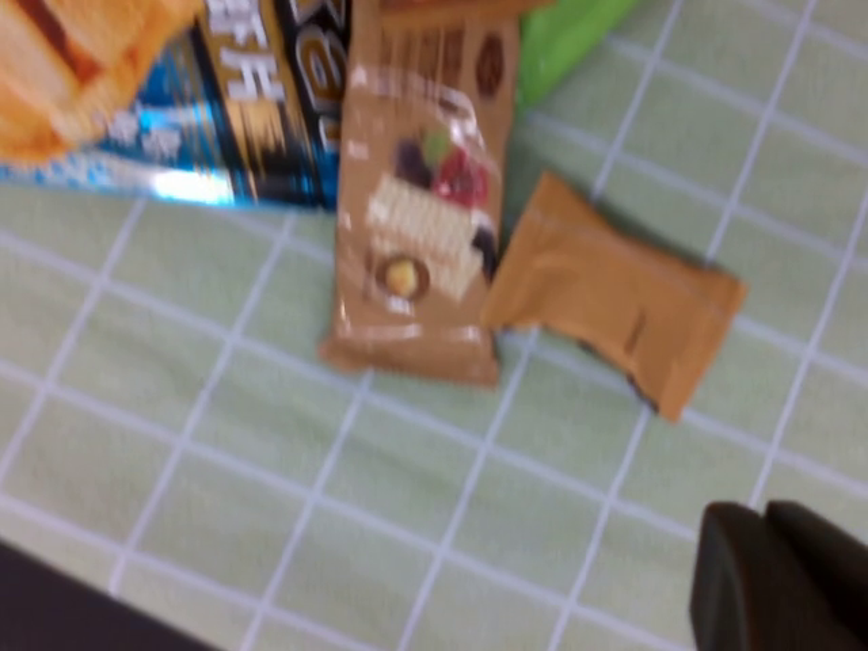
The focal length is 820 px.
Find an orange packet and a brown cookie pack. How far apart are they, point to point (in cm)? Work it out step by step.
Orange packet: pixel (617, 305), depth ≈ 26.6 cm
Brown cookie pack: pixel (421, 229), depth ≈ 26.2 cm
Difference in the image plane ≈ 6.8 cm
Depth difference = 26.6 − 26.2 = 0.4 cm
Distance = √(difference in the image plane² + depth difference²) = √(6.8² + 0.4²) = 6.8 cm
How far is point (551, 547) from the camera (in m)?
0.277
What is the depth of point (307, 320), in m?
0.275
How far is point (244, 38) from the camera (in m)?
0.252
